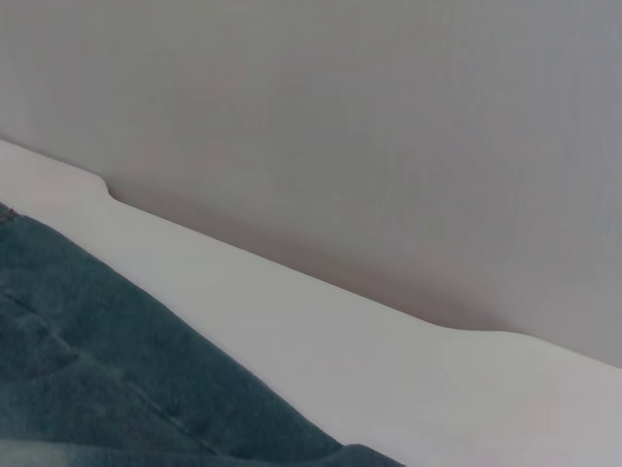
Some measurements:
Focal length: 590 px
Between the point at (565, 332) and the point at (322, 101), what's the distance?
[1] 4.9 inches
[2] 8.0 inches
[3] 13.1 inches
2

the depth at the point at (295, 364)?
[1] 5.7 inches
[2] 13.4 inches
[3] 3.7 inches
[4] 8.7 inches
2

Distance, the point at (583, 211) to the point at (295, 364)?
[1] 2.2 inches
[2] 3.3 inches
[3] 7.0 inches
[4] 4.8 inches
3

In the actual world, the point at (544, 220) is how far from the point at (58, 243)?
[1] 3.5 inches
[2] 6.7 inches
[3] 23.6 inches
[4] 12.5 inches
4

